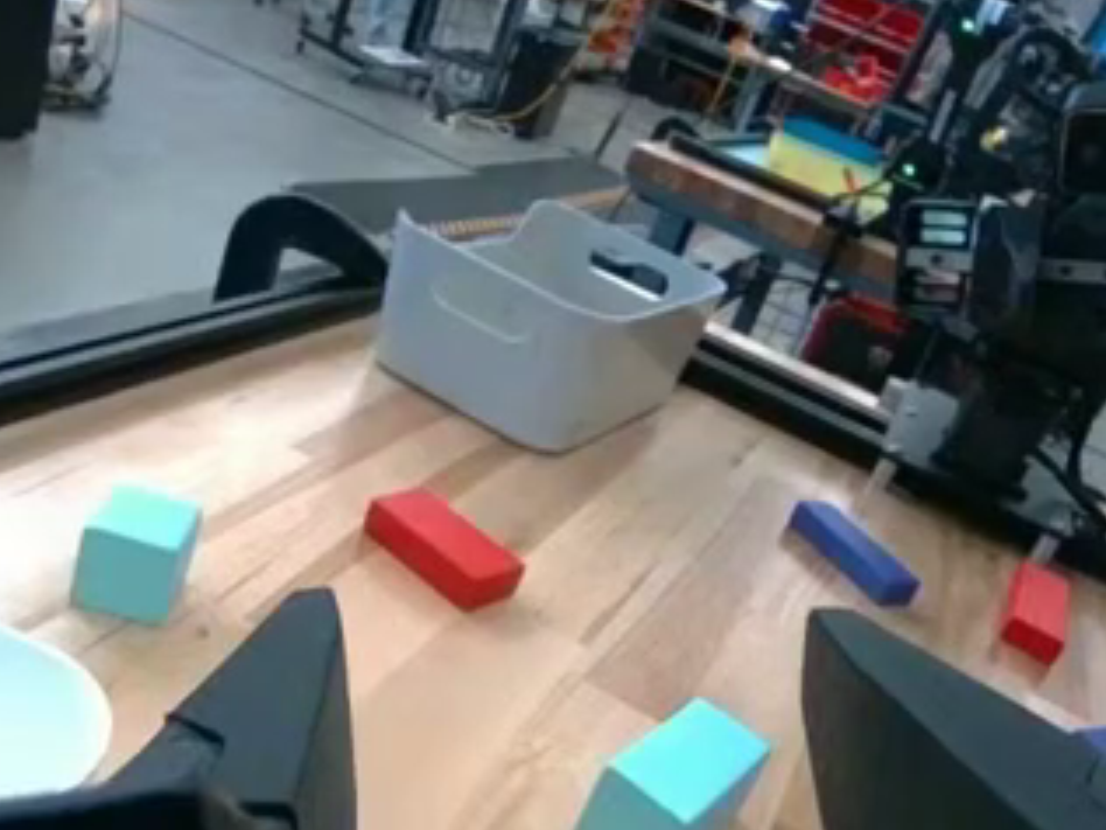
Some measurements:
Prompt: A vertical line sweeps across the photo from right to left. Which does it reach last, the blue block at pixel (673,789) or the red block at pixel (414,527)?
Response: the red block

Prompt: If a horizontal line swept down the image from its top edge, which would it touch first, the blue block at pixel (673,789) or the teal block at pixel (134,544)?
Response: the teal block

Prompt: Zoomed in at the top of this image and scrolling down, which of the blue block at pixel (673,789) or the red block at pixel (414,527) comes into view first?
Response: the red block

